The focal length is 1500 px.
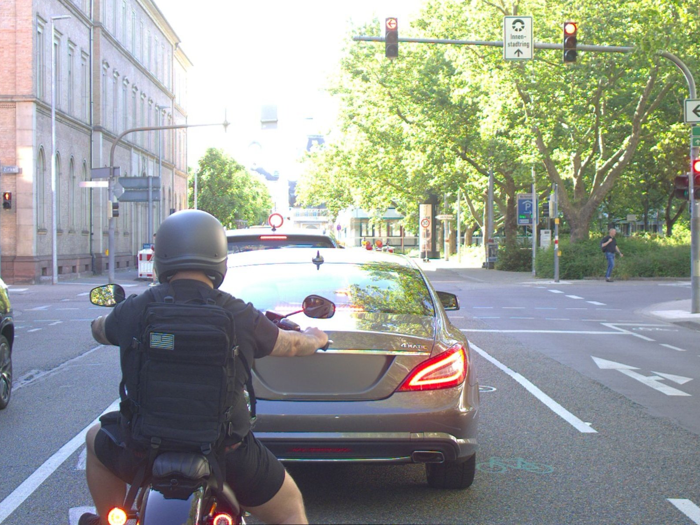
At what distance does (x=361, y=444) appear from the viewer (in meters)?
7.86

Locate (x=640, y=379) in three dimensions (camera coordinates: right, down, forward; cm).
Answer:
(322, 129, 1666)

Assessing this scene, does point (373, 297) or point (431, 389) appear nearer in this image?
point (431, 389)

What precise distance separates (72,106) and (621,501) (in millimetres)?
46731

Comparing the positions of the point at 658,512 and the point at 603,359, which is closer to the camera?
the point at 658,512

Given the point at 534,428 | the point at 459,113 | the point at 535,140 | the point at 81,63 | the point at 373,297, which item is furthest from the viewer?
the point at 459,113

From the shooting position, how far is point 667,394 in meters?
15.0

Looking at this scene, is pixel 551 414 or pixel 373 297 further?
pixel 551 414

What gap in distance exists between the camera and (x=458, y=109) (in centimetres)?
7090

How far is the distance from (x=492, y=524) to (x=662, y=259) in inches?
1831

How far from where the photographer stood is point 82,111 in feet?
180

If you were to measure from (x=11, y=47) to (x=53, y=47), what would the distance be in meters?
2.50

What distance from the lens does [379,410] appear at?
312 inches

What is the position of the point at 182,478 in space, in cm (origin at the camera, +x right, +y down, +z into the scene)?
(-54, 70, 486)

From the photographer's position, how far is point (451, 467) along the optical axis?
805 centimetres

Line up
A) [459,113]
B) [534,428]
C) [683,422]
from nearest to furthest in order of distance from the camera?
[534,428] → [683,422] → [459,113]

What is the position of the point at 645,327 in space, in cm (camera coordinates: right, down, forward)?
(519, 113, 2640)

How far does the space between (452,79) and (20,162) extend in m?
27.1

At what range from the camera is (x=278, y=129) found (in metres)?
51.8

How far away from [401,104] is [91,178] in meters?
22.4

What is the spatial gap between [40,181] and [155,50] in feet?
95.3

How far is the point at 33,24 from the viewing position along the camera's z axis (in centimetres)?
4804

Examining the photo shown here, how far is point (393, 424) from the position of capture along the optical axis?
786 cm
